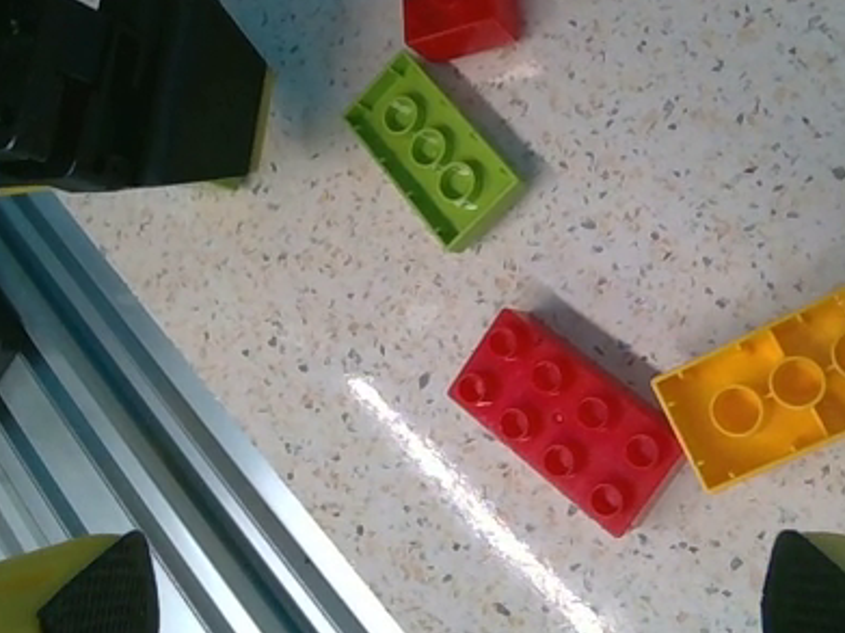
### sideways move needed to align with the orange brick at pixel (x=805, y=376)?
Right by 3.4 inches

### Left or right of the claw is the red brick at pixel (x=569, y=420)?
Right

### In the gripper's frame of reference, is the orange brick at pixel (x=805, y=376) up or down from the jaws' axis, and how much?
Down by 1.7 inches

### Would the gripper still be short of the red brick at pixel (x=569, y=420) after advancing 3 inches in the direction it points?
Yes

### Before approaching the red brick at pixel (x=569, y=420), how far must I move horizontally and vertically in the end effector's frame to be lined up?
Right by 1.2 inches / down by 2.7 inches

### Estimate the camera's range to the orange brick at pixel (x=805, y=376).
About 8.1 inches

